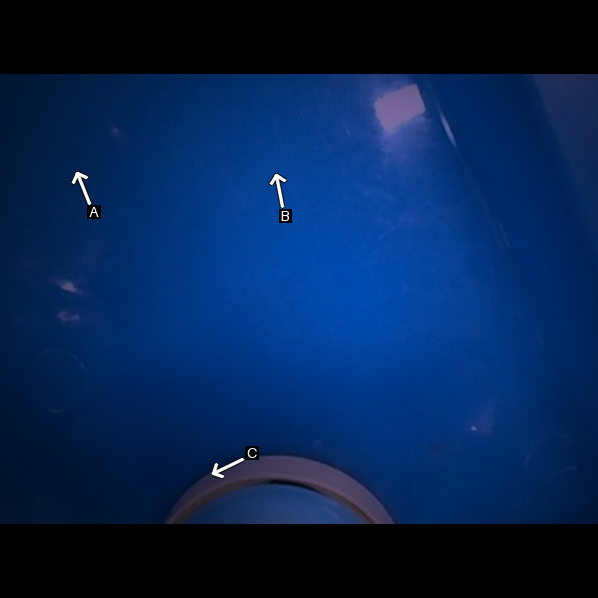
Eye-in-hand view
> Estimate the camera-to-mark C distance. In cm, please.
16.2
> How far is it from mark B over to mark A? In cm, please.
4.9
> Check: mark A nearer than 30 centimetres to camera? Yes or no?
Yes.
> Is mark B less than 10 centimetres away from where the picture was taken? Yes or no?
No.
